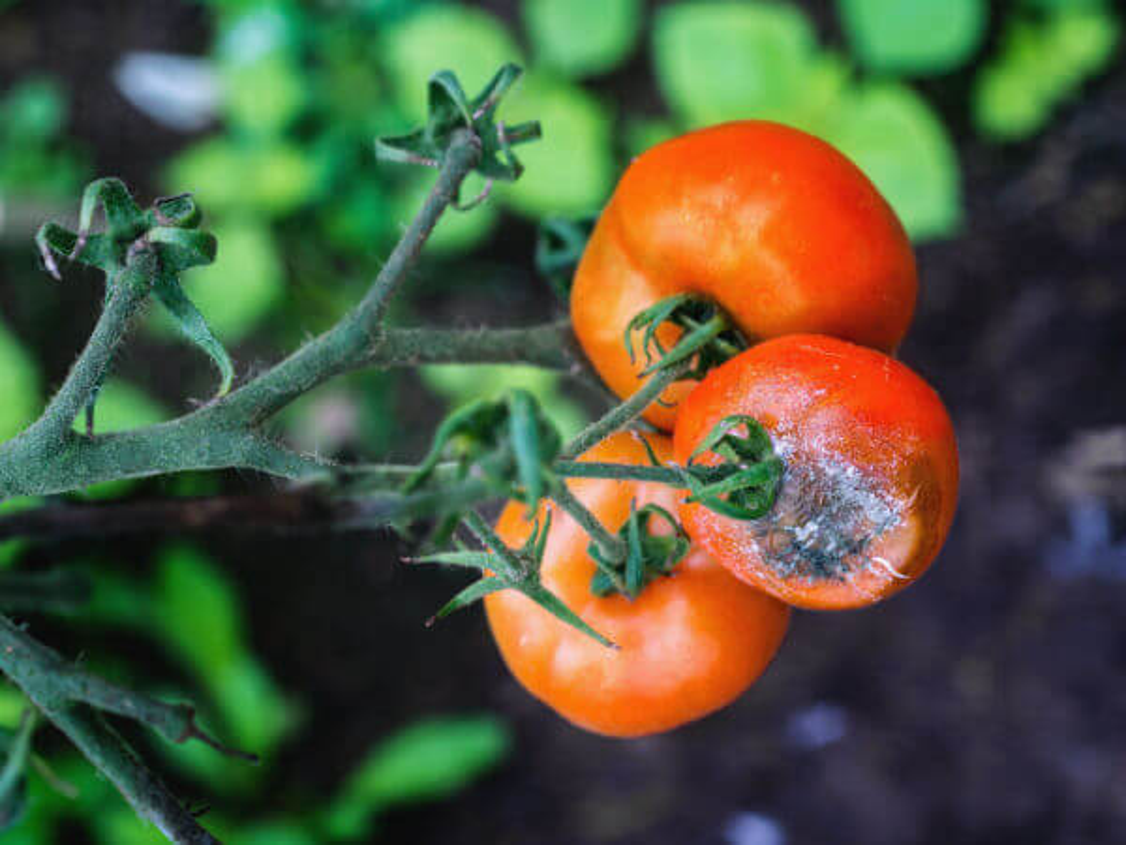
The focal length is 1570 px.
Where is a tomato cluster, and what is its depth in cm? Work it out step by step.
Position in the image: (779, 387)
Edges: (667, 725), (813, 139)
Apparent size = √((813 - 667)² + (725 - 139)²) = 604 px
Physical size ≈ 9.9 cm
Distance = focal length × physical size / apparent size = 1570 × 9.9 / 604 = 25.7 cm
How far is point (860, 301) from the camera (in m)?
0.257
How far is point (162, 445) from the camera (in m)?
0.236
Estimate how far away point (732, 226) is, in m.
0.255
